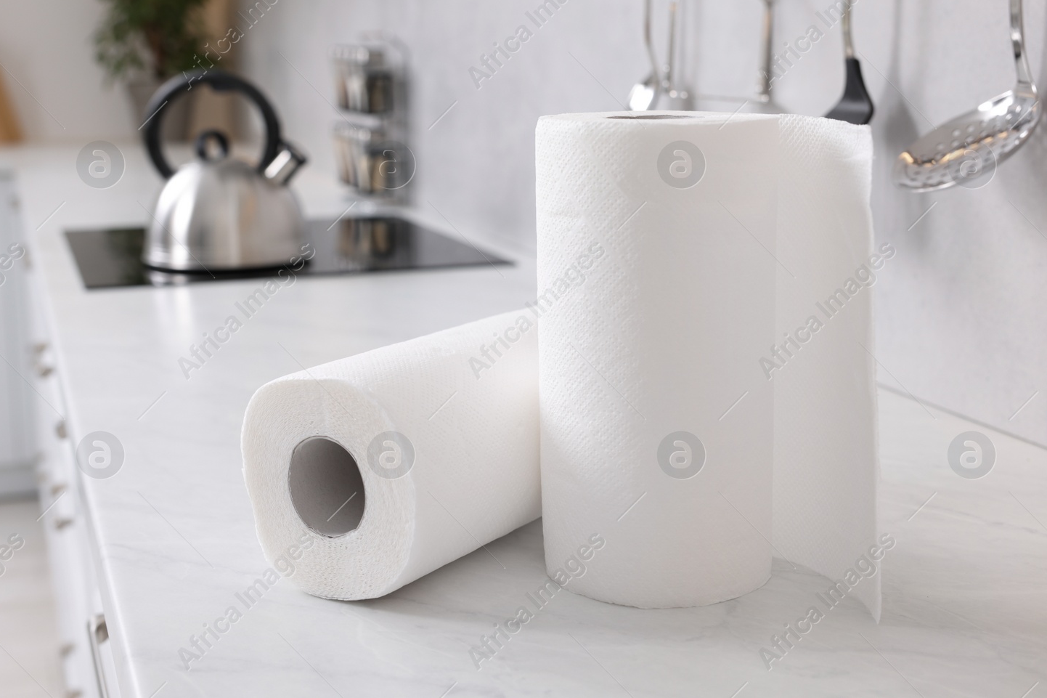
Prompt: How far does the potted plant lie from the point of view of this shot?
Response: 3.19 metres

Prompt: Need to know the nearer one: the surface at (330, 585) or the stainless steel kettle.
Response: the surface at (330, 585)

Prompt: What's the camera's distance to the surface at (889, 354)?
Response: 1.35 metres

Prompt: Out of the surface at (893, 272) and the kettle handle seen at (220, 86), which is closer in?
Response: the surface at (893, 272)

Prompt: Which is closer to the camera if you compare the black glass cooktop and the surface at (971, 303)?
Response: the surface at (971, 303)

